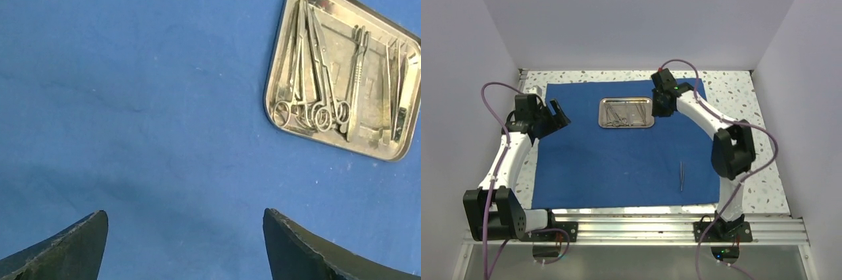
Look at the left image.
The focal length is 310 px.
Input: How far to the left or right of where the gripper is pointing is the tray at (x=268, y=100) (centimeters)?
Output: right: 7.7
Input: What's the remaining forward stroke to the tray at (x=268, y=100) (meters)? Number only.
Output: 0.181
